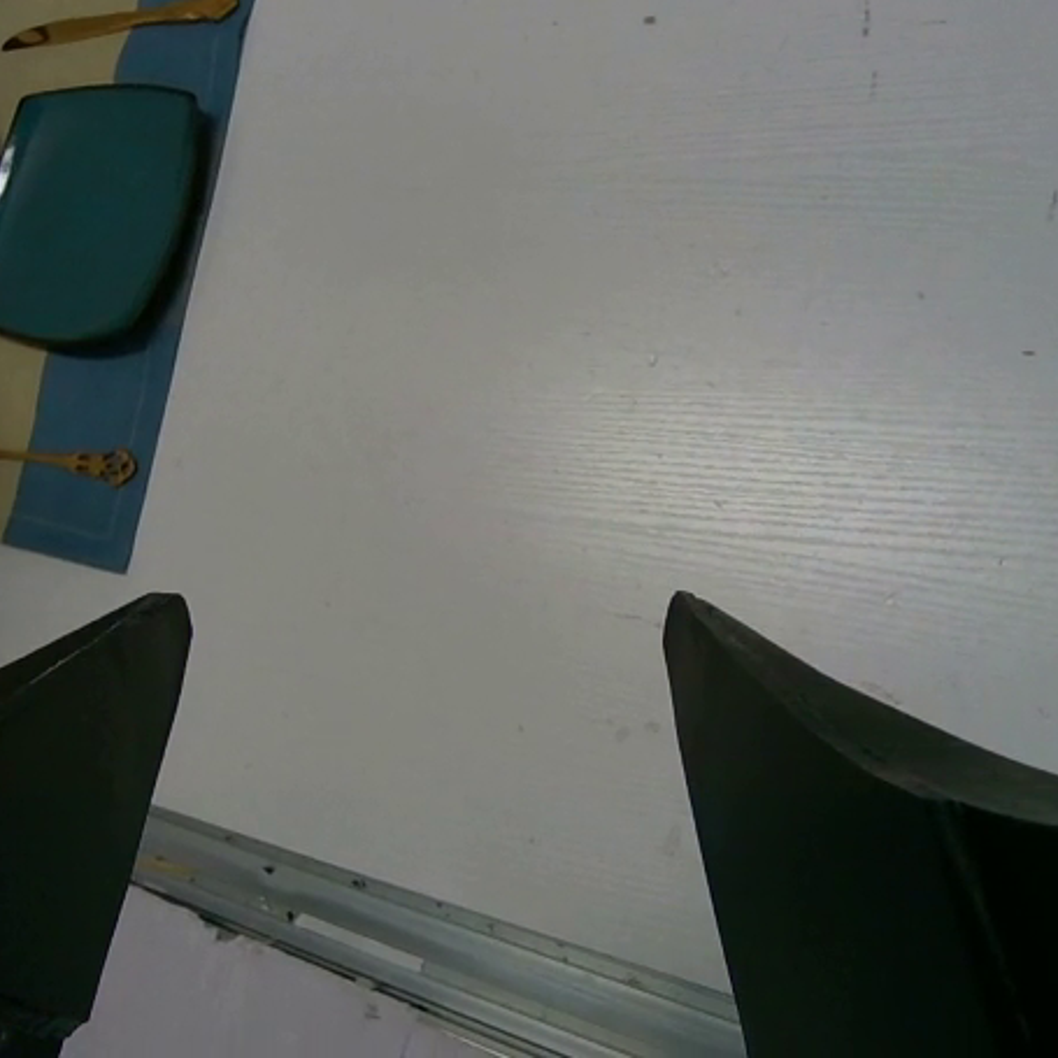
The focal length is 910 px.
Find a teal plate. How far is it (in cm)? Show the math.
Pixel: (94, 184)
Edge pixels: (50, 347), (122, 85)
Size in pixels = √((122 − 50)² + (347 − 85)²) = 272 px
True size ≈ 18.7 cm
Distance = focal length × true size / size in pixels = 910 × 18.7 / 272 = 62.6 cm
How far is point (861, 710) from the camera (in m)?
0.10
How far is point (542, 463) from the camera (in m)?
0.48
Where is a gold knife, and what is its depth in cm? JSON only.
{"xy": [212, 5], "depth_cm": 62.9}
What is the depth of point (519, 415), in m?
0.49
